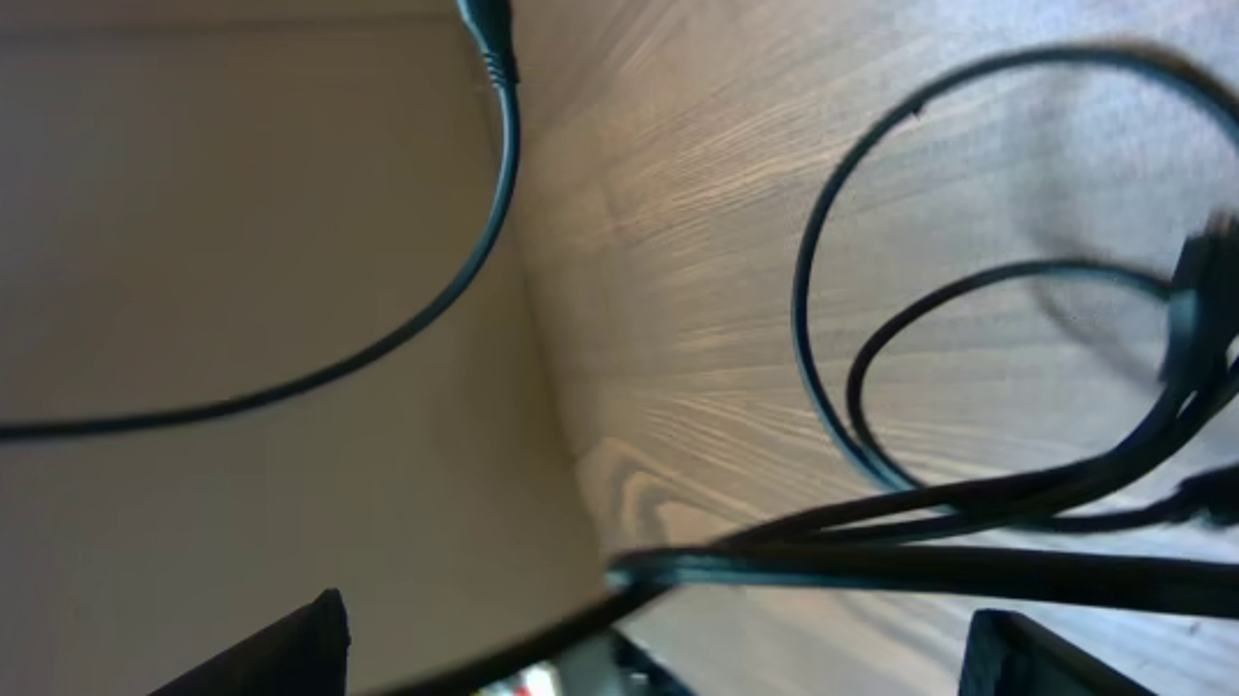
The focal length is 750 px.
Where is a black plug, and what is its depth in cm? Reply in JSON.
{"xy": [1219, 271], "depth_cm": 20.1}
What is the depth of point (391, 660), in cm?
75.0
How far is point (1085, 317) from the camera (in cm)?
25.3
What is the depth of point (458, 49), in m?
0.759
